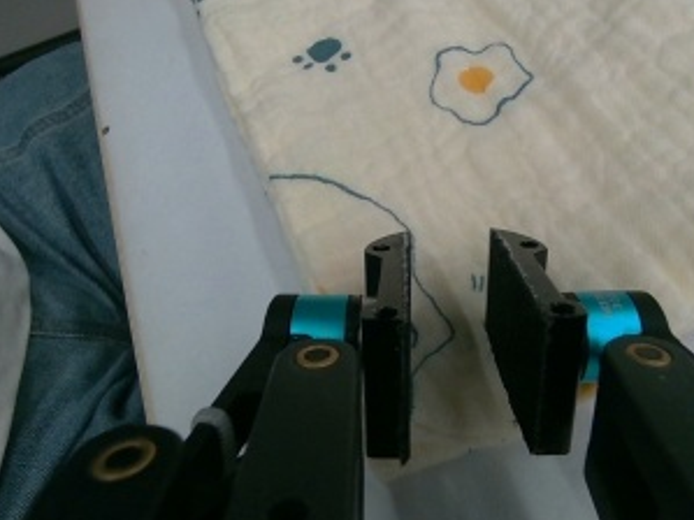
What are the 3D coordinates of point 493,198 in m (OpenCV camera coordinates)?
(0.036, -0.015, 0.121)

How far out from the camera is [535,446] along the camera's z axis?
0.07 metres

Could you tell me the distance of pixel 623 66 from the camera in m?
0.13

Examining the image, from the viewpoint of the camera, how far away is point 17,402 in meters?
0.24

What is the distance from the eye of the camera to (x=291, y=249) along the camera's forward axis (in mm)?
129

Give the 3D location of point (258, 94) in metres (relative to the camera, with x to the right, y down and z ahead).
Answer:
(-0.027, -0.051, 0.159)

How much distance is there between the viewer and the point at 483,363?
0.09 meters

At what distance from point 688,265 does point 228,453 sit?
9.7 cm

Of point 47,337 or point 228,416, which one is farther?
point 47,337

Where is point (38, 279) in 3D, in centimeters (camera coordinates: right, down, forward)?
(-15.5, 1.0, 27.1)

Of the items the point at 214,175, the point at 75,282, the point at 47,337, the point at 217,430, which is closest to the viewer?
the point at 217,430

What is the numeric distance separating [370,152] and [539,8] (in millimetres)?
71

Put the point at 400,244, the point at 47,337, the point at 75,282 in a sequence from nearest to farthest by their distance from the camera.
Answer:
the point at 400,244, the point at 47,337, the point at 75,282

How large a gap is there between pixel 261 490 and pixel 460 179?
0.10m

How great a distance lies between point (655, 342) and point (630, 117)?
0.261 feet

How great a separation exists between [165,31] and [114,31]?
0.075 ft

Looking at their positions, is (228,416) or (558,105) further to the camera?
(558,105)

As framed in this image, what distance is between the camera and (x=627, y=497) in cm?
5.7

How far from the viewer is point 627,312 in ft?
0.23

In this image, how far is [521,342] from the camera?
7.6cm

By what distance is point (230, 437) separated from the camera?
0.07 meters

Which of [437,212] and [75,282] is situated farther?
[75,282]
